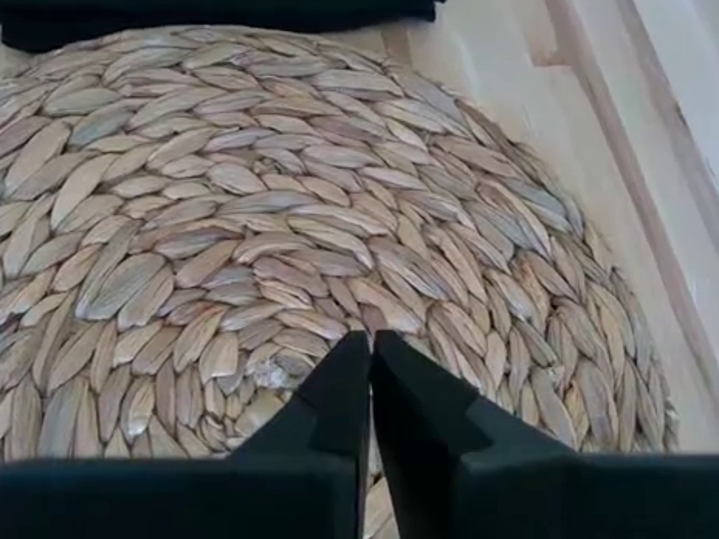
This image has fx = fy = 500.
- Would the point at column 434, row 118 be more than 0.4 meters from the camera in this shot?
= no
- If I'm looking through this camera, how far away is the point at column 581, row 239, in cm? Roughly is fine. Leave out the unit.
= 26
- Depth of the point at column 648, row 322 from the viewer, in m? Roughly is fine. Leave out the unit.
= 0.25
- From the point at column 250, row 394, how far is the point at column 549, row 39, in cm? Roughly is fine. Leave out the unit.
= 26
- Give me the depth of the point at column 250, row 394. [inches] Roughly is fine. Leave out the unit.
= 8
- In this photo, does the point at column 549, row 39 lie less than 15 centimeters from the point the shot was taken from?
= no
